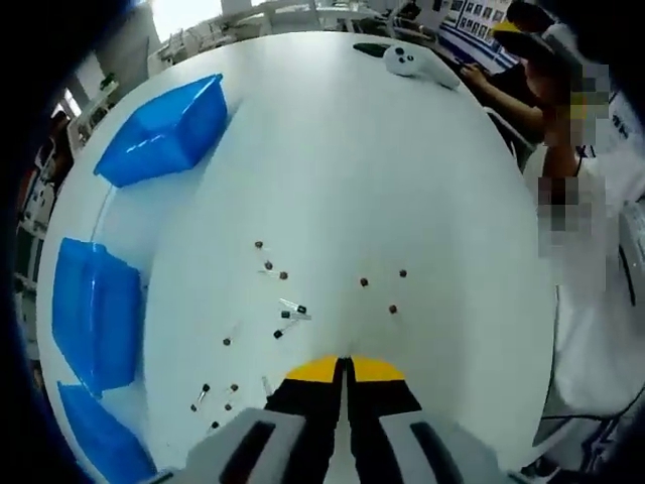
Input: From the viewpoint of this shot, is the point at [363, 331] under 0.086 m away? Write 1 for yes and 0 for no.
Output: 0
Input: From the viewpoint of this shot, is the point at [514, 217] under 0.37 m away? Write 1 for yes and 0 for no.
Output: 1
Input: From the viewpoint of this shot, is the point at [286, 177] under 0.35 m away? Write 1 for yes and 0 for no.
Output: 1
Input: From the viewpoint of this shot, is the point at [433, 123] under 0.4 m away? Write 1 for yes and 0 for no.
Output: 1
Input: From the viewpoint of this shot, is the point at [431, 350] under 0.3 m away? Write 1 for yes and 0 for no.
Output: 1
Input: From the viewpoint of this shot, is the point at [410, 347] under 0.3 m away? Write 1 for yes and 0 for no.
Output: 1
